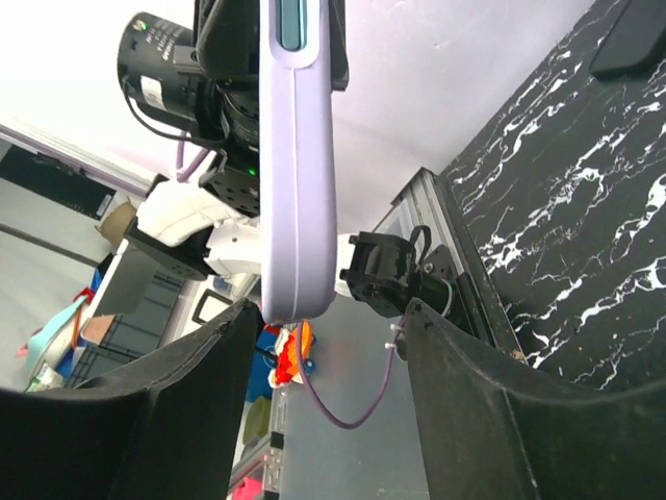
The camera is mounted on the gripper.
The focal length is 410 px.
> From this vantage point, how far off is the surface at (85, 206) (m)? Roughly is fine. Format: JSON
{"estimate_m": 0.86}
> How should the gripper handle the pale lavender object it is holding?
Grip it gently but firmly near its end so that it doesn't slip or get scratched.
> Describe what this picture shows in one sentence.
Two dark gripper fingers hold a long, pale lavender object, with a black and white robot arm, a dark marble-patterned surface and some colourful clutter behind it.
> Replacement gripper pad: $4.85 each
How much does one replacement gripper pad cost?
One replacement gripper pad costs $4.85.
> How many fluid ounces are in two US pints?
32 fluid ounces
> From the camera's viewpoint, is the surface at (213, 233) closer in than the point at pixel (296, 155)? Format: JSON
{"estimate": false}
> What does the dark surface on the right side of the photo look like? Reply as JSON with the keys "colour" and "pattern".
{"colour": "black", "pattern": "white marble-like veins"}
